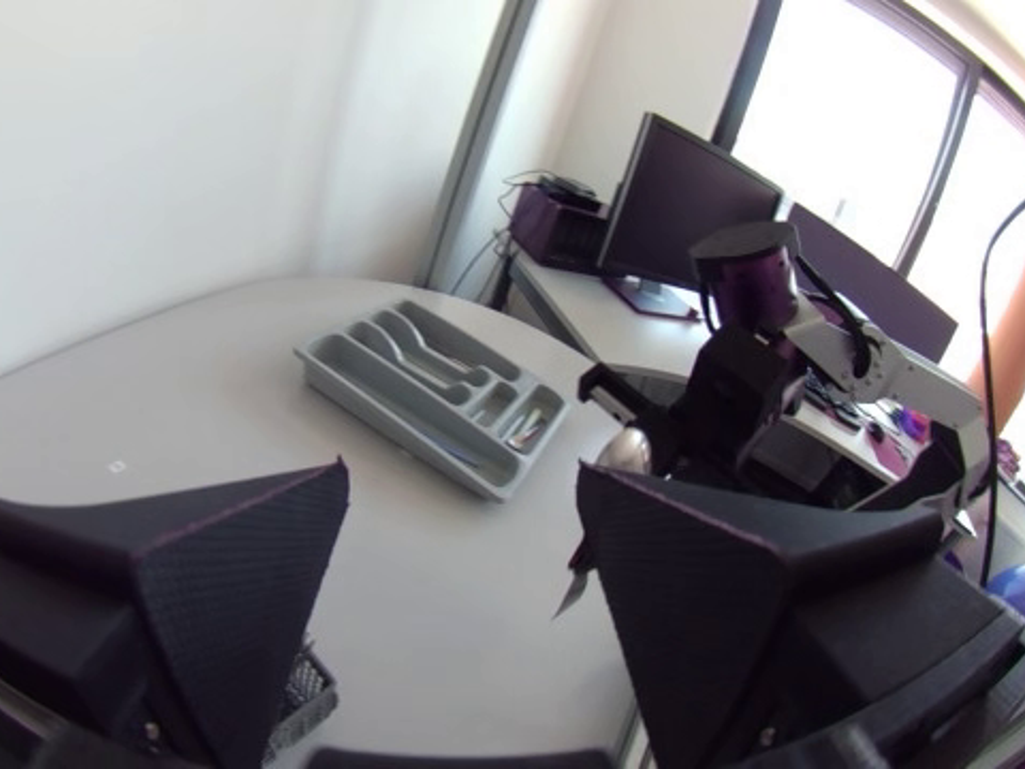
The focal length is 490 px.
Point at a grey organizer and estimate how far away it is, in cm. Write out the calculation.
Pixel: (387, 377)
Endpoints: (337, 329), (538, 455)
Apparent size = sqrt((538 - 337)**2 + (455 - 329)**2) = 237 px
Real size ~ 35.2 cm
Distance from the camera = focal length * real size / apparent size = 490 * 35.2 / 237 = 72.8 cm
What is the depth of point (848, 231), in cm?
164.4
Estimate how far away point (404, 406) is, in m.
0.694
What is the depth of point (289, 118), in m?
0.778
